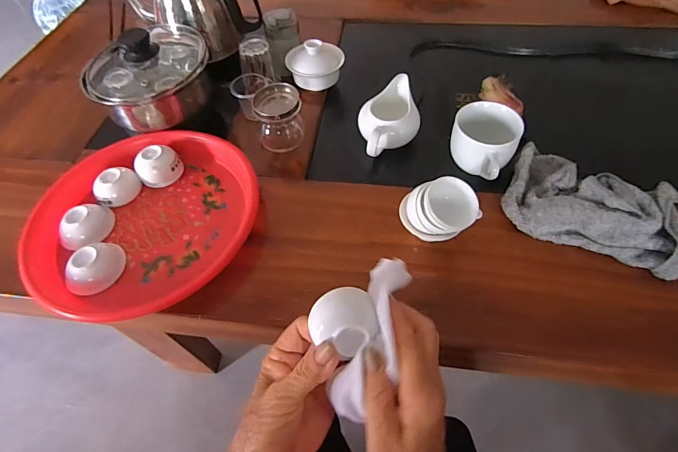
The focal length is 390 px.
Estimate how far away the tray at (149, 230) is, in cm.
45.8
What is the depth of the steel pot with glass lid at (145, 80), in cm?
52.3
